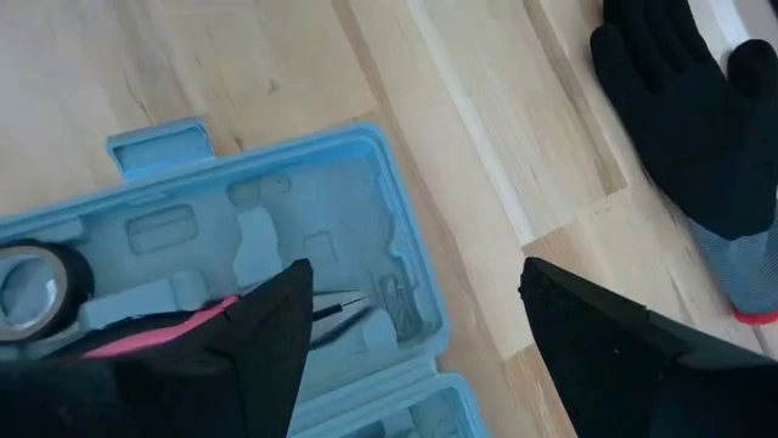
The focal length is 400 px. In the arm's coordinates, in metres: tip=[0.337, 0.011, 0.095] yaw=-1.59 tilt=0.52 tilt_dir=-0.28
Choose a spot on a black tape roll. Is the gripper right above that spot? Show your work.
Black tape roll: pixel (30, 282)
Going straight down, the gripper lands at: (379, 279)
Error right in the image: about -0.154 m
Error up in the image: about -0.001 m
Image right, in the arm's axes = (cos(yaw), sin(yaw)) = (cos(-1.59), sin(-1.59)) = (-0.019, -1.000)
Image up, in the arm's axes = (-sin(yaw), cos(yaw)) = (1.000, -0.019)
Move = error right * image right + error up * image up = -0.154 * (-0.019, -1.000) + (-0.001) * (1.000, -0.019) = (0.002, 0.154) m
Goal = tip + move = (0.337, 0.011) + (0.002, 0.154) = (0.339, 0.165) m
Length of the move = sqrt(0.002^2 + 0.154^2) = 0.154 m
Lined up (within 0.02 m)? 0.154 >= 0.02, so no
